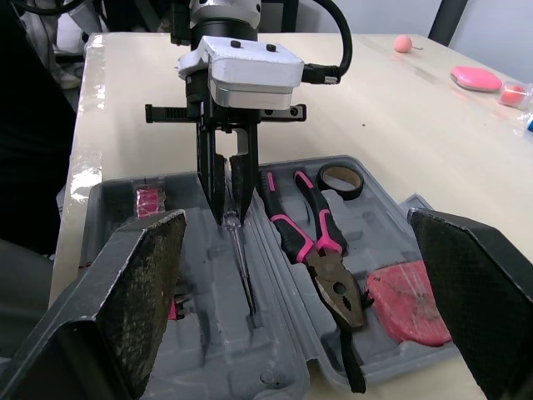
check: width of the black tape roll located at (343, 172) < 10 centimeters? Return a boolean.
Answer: true
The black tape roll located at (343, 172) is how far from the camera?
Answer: 31.8 centimeters
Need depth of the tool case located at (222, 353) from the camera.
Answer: 18.7 centimeters
